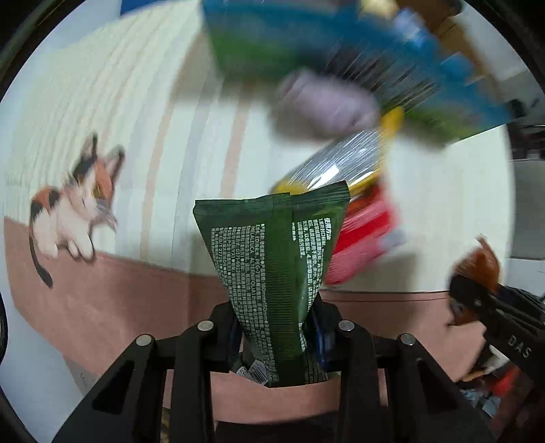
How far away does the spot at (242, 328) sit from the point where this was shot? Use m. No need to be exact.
0.09 metres.
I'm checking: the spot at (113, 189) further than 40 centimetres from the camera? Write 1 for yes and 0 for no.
0
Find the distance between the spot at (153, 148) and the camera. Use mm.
172 millimetres.
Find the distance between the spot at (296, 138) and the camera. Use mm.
182 millimetres.
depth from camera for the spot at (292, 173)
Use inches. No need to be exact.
7 inches.
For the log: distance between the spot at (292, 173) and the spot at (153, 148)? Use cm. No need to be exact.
14 centimetres.
